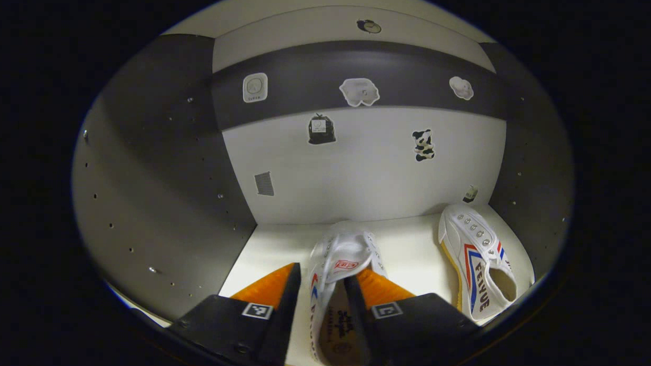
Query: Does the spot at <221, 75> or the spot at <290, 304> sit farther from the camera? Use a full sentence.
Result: Measured from the camera, the farther of the spot at <221, 75> and the spot at <290, 304> is the spot at <221, 75>.
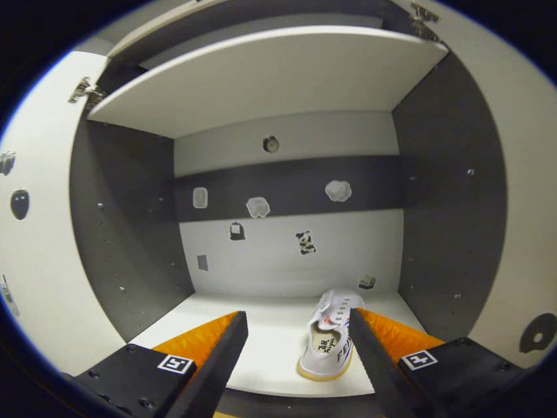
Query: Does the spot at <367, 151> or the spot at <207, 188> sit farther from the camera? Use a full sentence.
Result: Measured from the camera, the farther of the spot at <367, 151> and the spot at <207, 188> is the spot at <207, 188>.
